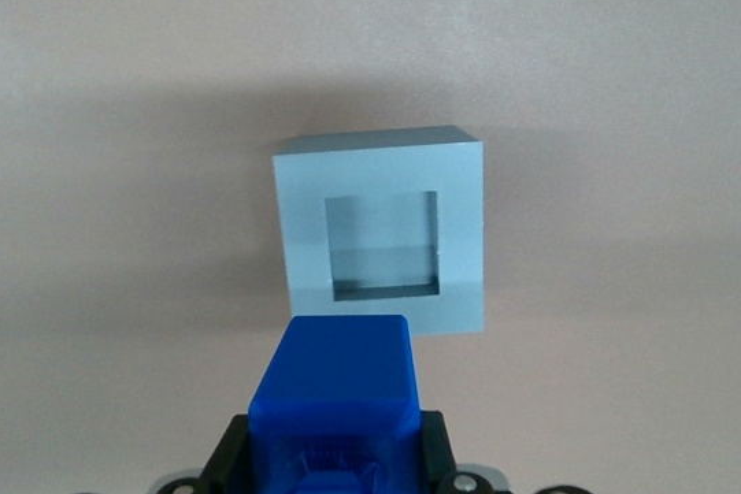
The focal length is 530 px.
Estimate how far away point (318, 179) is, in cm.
22.7
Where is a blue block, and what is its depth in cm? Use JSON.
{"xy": [333, 442], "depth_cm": 13.5}
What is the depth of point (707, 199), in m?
0.311
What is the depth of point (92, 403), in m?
0.345
